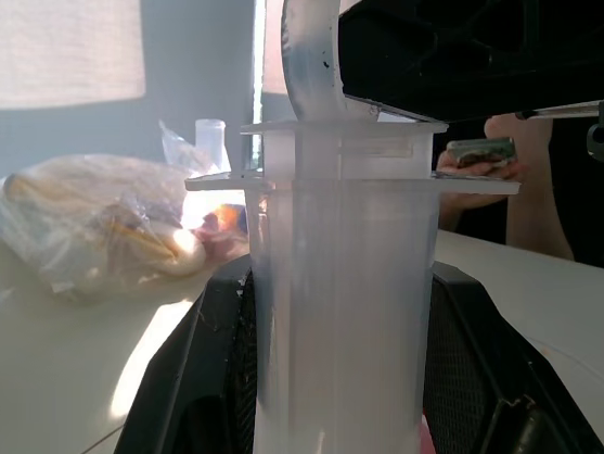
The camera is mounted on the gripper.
What's the camera's distance to the syringe barrel at (x=343, y=329) in cm?
Answer: Roughly 8.1 centimeters
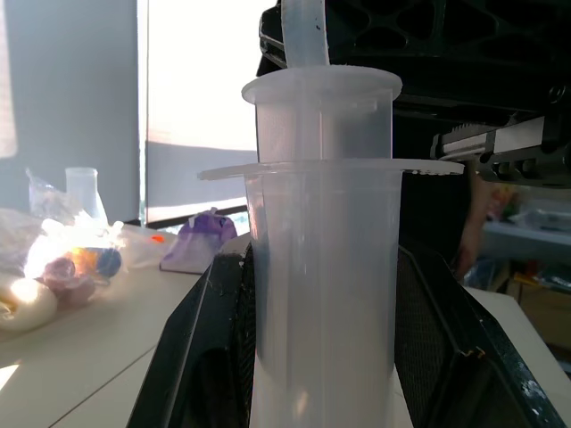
What's the camera's distance to the spot at pixel (x=380, y=283) in cm?
Answer: Roughly 7.8 centimeters
